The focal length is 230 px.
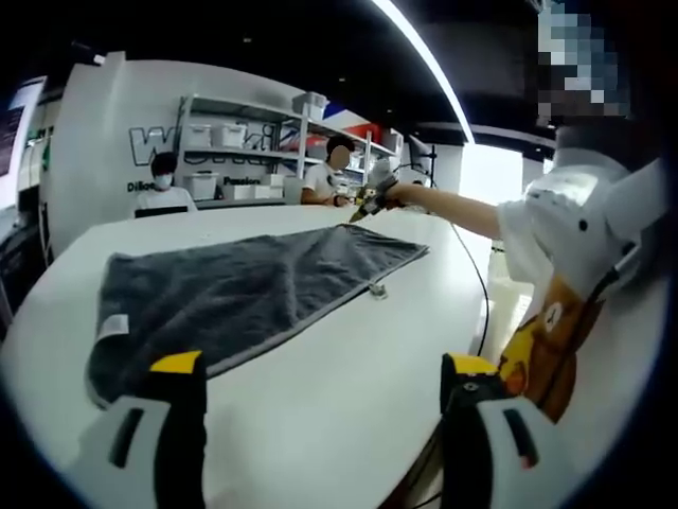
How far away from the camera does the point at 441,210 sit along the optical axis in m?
0.492

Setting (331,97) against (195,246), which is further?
(331,97)

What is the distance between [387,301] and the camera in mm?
288

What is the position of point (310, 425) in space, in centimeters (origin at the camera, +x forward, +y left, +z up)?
(11.1, 1.5, -10.9)

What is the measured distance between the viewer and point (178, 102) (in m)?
1.600

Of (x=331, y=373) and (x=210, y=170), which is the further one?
(x=210, y=170)

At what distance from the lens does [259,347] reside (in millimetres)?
175

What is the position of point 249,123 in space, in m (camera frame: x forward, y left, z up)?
(2.536, 1.166, 1.808)

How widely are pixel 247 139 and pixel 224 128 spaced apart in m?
0.871

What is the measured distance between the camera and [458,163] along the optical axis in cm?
479.2

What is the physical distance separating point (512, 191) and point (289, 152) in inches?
208.75

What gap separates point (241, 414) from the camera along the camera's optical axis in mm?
109

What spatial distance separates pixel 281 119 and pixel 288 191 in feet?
3.908

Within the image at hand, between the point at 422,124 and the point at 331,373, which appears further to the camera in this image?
the point at 422,124

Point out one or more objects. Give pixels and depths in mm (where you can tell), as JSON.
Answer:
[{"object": "black cable", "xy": [486, 301]}, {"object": "dark grey towel", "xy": [244, 285], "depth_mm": 261}, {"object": "round white table", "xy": [351, 371], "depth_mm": 165}, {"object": "white label", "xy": [112, 326]}]

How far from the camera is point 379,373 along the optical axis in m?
0.163

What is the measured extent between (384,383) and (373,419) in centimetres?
3.7

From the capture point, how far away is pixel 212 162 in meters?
2.171
